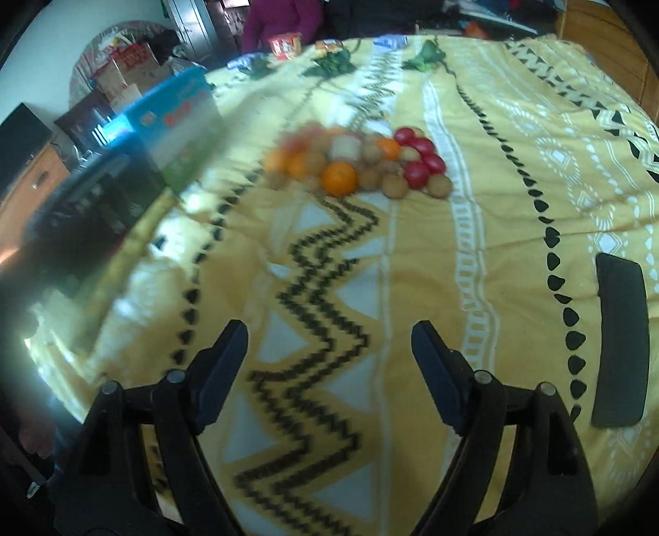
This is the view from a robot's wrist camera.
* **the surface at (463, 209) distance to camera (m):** 0.201
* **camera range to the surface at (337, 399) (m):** 0.131
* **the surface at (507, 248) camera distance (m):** 0.167
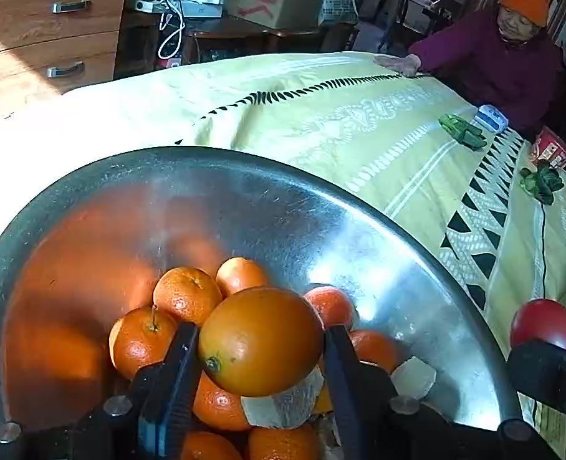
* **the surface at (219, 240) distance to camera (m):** 0.255
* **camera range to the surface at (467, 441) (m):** 0.065
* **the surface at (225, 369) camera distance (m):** 0.097
